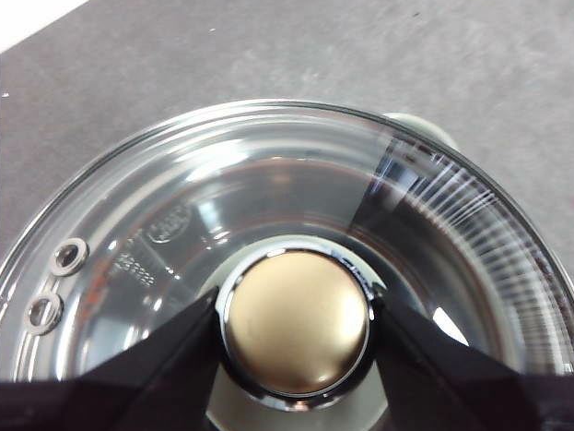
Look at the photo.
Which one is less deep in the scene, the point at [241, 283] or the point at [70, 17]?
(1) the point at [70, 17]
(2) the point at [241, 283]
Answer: (2)
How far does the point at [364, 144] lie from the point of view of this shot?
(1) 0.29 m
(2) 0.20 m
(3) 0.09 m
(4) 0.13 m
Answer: (2)
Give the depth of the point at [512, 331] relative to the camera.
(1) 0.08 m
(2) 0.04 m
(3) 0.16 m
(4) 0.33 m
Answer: (3)
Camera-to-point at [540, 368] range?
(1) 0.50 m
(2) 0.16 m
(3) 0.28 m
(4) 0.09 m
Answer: (2)
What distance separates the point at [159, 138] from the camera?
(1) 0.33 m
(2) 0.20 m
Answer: (2)
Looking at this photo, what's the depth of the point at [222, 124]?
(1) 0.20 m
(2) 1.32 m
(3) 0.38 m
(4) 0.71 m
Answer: (1)
